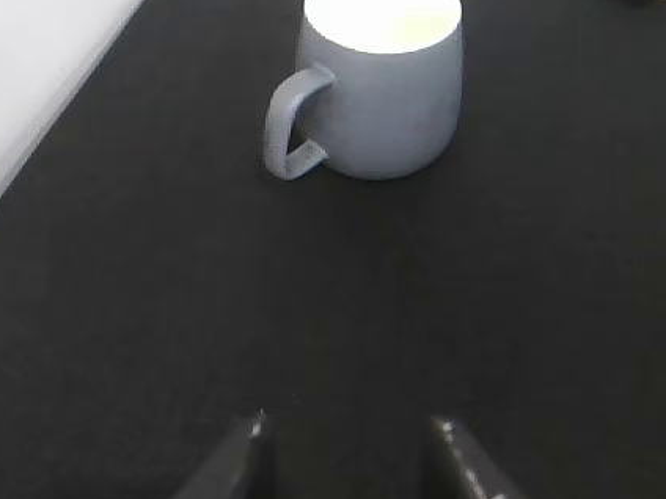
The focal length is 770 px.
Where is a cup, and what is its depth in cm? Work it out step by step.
Position in the image: (373, 93)
Endpoints: (297, 71), (461, 71)
Span in pixels = 461 - 297 = 164 px
Physical span ≈ 8.1 cm
Distance = focal length · physical span / span in pixels = 770 · 8.1 / 164 = 38.0 cm
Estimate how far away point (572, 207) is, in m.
0.386
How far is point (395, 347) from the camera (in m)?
0.328
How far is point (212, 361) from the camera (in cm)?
32.2
